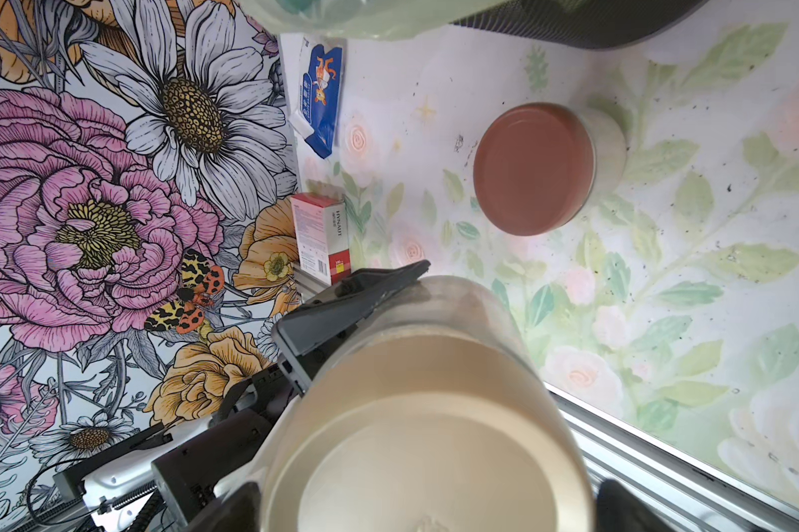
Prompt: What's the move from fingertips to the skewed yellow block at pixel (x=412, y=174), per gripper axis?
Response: not in the image

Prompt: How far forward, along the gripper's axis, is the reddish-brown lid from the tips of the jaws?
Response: 179 mm

